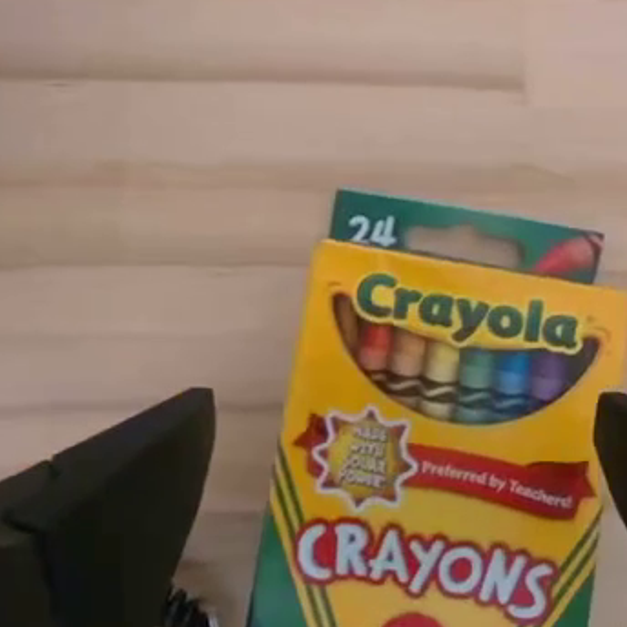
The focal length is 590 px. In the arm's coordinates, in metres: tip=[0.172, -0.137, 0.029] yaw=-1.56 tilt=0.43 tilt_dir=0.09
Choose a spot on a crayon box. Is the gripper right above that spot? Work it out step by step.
Crayon box: pixel (431, 536)
Going straight down, the gripper lands at: (412, 405)
Offset right in the picture ≈ 0.004 m
Offset up in the picture ≈ -0.027 m
Picture right, in the arm's axes = (cos(yaw), sin(yaw)) = (cos(-1.56), sin(-1.56)) = (0.011, -1.000)
Picture up, in the arm's axes = (-sin(yaw), cos(yaw)) = (1.000, 0.011)
Move = offset right × picture right + offset up × picture up = 0.004 × (0.011, -1.000) + (-0.027) × (1.000, 0.011) = (-0.027, -0.004) m
Goal = tip + move = (0.172, -0.137) + (-0.027, -0.004) = (0.145, -0.141) m
Distance to move = √((-0.027)² + (-0.004)²) = 0.027 m
Lined up (within 0.02 m)? 0.027 ≥ 0.02, so no
